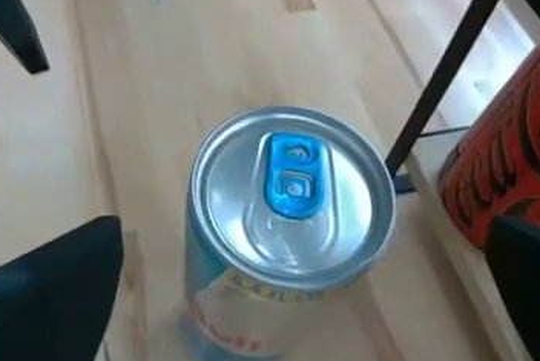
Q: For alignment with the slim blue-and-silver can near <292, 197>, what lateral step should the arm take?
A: My estimate is 0.2 in to the left.
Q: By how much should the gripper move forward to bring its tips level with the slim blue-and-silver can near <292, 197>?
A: Something like 0.6 in.
